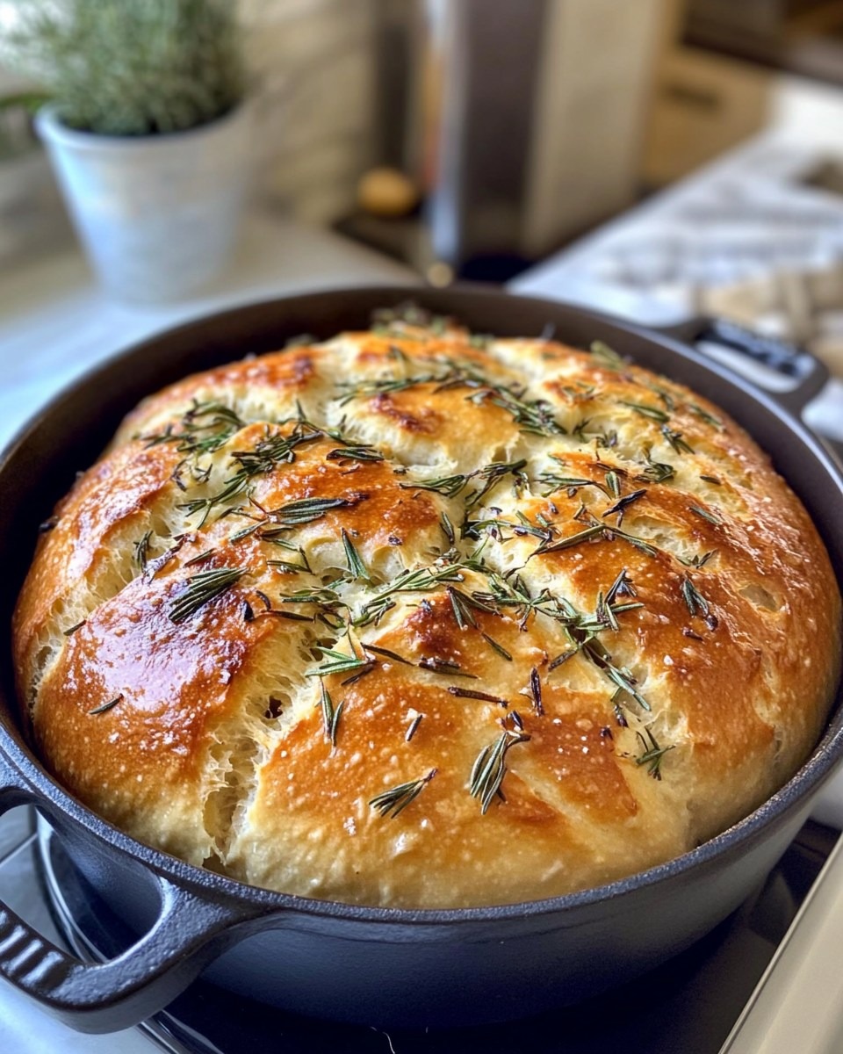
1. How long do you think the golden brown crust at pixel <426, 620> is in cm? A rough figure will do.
around 27 centimetres
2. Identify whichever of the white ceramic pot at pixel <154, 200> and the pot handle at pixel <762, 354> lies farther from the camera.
The white ceramic pot is the farther one.
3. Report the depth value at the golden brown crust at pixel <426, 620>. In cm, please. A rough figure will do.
Its depth is about 49 centimetres.
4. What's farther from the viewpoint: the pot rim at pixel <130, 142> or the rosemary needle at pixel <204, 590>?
That's the pot rim.
